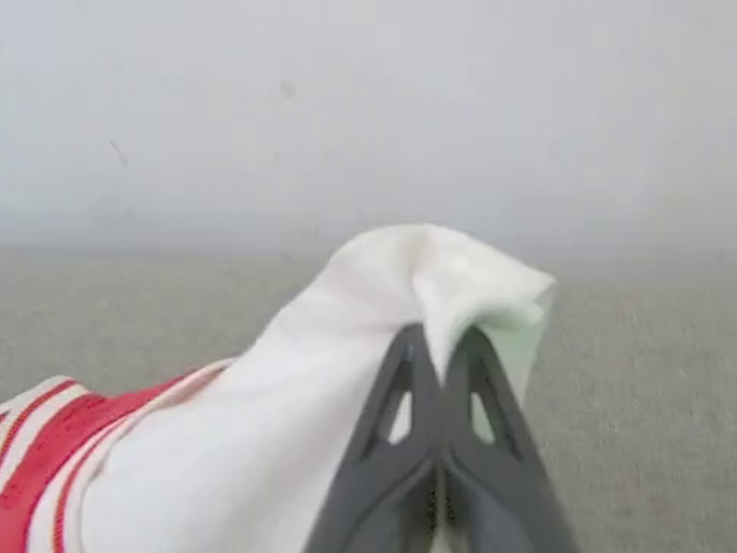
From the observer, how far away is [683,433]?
11.99 inches

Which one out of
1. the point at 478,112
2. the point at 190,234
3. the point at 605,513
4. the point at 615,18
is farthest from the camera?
the point at 190,234

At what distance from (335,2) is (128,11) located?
0.390ft

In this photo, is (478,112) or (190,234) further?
(190,234)

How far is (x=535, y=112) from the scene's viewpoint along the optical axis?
16.28 inches

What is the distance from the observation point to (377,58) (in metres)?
0.41

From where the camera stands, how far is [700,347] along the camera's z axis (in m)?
0.34

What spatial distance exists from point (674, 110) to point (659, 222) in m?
0.08

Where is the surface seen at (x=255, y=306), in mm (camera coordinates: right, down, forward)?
(-59, 15, 396)

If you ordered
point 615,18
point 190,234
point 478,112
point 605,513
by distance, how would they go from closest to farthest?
point 605,513, point 615,18, point 478,112, point 190,234

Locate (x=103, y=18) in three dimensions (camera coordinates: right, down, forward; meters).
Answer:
(-0.149, -0.145, 0.429)

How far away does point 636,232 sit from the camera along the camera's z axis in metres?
0.46

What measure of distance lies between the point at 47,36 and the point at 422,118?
0.730ft

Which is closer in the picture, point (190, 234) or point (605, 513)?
point (605, 513)

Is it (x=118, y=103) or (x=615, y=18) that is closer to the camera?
(x=615, y=18)

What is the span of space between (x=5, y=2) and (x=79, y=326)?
0.19 m

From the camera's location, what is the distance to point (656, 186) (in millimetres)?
432

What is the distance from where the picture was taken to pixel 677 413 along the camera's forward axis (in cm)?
31.2

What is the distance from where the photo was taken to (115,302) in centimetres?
41.3

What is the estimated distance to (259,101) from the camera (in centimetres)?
44.7

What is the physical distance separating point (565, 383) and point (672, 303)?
8.1 centimetres

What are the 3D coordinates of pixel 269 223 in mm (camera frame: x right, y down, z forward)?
(-68, -37, 520)

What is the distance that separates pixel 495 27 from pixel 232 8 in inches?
5.58
